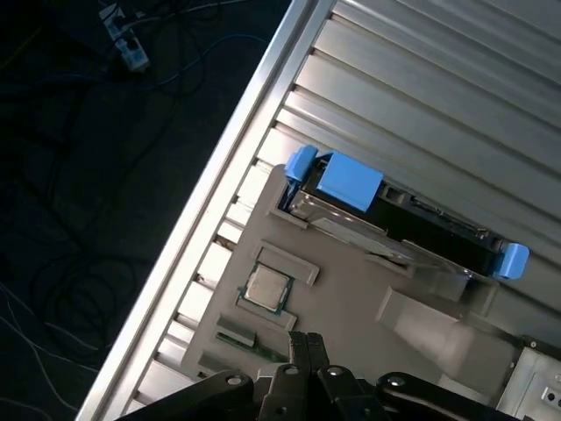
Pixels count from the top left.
### Could you estimate how far the point at [119, 246] is from the camera?
1. 225 cm 2. 113 cm 3. 56 cm
2

### depth from camera for the point at [36, 213]
1. 51 cm 2. 166 cm 3. 76 cm 4. 112 cm
4

### Please tell me the depth of the point at [362, 242] as seen from the camera.
1. 52 cm 2. 25 cm
2

### Distance, the point at [280, 388] to the point at [362, 242]?
1. 50 cm 2. 17 cm 3. 24 cm 4. 35 cm
2

### Tell me which of the point at [183, 382] and the point at [401, 399] is more distant from the lens.
1. the point at [183, 382] 2. the point at [401, 399]
1

### i need the depth for the point at [115, 225]
1. 472 cm 2. 113 cm 3. 293 cm 4. 182 cm
2

